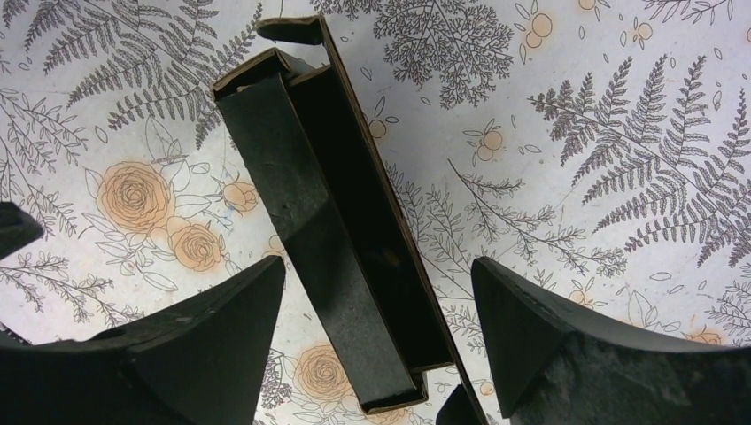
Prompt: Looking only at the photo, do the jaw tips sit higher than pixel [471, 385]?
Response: yes

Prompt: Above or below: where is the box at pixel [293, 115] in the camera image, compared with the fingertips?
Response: above

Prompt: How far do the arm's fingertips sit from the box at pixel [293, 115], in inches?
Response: 2.5 in

